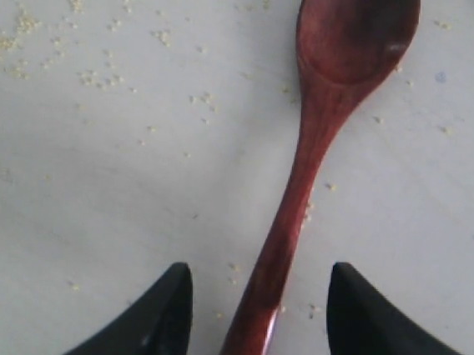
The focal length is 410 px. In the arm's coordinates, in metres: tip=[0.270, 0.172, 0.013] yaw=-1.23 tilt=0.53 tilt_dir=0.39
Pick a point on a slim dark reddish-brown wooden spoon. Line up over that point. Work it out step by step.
Slim dark reddish-brown wooden spoon: at (353, 42)
Where the gripper would land: (262, 286)
Offset right in the image ~ 0.030 m
Offset up in the image ~ 0.086 m
Image right, in the arm's axes = (cos(yaw), sin(yaw)) = (cos(-1.23), sin(-1.23)) = (0.334, -0.942)
Image up, in the arm's axes = (-sin(yaw), cos(yaw)) = (0.942, 0.334)
Move = offset right * image right + offset up * image up = 0.030 * (0.334, -0.942) + 0.086 * (0.942, 0.334) = (0.091, 0.000) m
Target = tip + move = (0.270, 0.172) + (0.091, 0.000) = (0.361, 0.172) m
Length of the move = sqrt(0.091**2 + 0.000**2) = 0.091 m
Lined up to begin with (within 0.02 m)? 0.091 >= 0.02, so no
